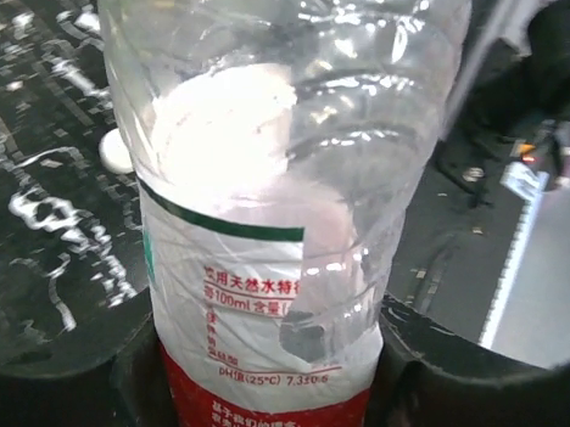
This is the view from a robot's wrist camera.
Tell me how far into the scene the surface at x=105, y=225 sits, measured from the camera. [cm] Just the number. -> 33.0
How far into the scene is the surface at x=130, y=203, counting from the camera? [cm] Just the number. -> 34.2
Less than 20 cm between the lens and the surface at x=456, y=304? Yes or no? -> no
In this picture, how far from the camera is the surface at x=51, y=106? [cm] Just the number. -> 34.0
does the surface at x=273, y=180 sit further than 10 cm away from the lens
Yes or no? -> no
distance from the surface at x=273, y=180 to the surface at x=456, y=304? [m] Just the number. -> 0.391
